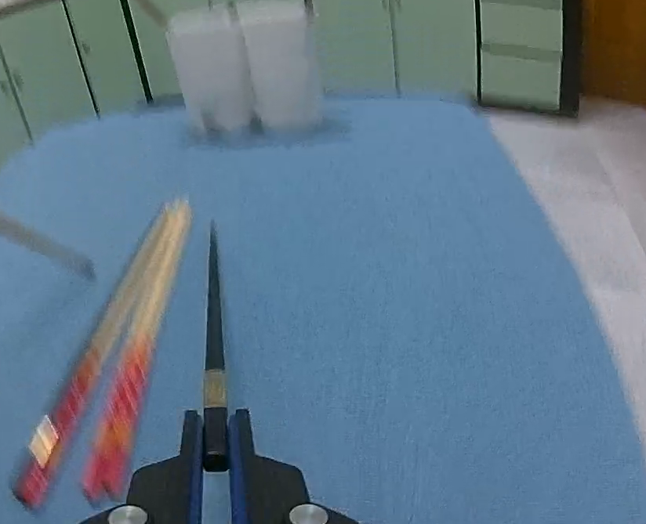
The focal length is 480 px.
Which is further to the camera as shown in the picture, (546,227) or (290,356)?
(546,227)

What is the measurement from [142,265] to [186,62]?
0.25m

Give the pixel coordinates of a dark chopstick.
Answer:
(214, 307)

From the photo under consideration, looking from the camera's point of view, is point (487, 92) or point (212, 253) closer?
point (212, 253)

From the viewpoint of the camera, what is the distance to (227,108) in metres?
0.47

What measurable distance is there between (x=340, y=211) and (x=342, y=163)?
0.263 ft

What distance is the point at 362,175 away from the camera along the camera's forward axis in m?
0.39

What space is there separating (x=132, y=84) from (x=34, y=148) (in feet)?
6.31

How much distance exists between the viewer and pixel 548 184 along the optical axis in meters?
1.44

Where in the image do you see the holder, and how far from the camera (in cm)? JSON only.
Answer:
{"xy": [284, 70], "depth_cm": 44.3}

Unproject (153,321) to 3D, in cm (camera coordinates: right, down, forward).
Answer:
(-9.2, 3.2, 25.0)

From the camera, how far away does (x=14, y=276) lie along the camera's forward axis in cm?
30.2

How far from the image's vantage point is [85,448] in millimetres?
185

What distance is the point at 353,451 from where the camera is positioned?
0.612 feet

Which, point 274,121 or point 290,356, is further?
point 274,121

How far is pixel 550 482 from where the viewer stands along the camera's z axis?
0.17m

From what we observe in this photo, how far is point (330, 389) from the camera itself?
0.21 meters

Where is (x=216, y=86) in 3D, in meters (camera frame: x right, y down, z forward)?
(-0.101, -0.180, 0.459)

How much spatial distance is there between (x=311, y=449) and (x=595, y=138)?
2077 mm
